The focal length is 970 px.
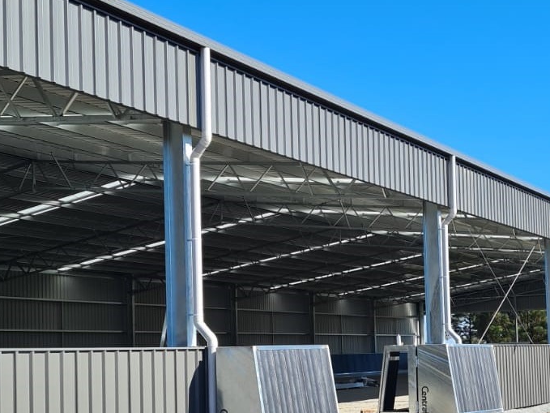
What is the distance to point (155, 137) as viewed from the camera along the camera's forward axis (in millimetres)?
20220

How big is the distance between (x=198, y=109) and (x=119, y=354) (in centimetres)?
463

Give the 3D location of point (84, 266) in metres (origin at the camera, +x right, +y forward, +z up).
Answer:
(-8.51, 44.39, -2.69)

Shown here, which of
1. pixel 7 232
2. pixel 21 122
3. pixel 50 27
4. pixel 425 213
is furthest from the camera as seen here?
pixel 7 232

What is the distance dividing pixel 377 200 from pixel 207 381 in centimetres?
1217

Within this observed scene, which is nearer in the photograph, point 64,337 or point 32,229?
point 32,229

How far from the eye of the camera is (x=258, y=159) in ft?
73.3

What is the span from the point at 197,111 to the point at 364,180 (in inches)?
246

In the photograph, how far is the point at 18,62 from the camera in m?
13.6

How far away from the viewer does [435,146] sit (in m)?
25.0

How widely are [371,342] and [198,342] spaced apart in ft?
158

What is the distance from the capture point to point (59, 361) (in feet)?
44.2

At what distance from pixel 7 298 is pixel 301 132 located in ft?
85.0

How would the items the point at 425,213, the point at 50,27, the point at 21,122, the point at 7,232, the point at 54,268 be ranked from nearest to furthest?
1. the point at 50,27
2. the point at 21,122
3. the point at 425,213
4. the point at 7,232
5. the point at 54,268

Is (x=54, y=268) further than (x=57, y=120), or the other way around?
(x=54, y=268)

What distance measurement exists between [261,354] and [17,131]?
26.2 ft

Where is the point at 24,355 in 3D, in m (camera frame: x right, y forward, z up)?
(-3.24, 12.92, -1.94)

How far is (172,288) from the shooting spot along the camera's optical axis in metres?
16.4

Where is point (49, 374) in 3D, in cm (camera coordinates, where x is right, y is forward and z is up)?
(-301, 1327, -224)

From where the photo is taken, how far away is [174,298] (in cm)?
1641

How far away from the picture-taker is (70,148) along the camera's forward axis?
73.8 ft

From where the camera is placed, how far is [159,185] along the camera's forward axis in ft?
88.5

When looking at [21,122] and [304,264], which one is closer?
[21,122]
